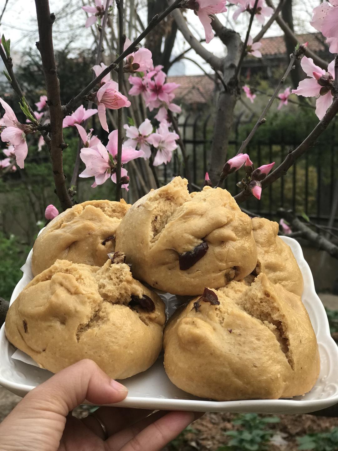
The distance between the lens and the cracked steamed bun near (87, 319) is 11.9in.
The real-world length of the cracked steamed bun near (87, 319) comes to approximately 3.3in.
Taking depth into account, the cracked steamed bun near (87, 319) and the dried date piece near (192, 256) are 2.6in apart.
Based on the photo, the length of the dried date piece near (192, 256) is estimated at 0.8in.
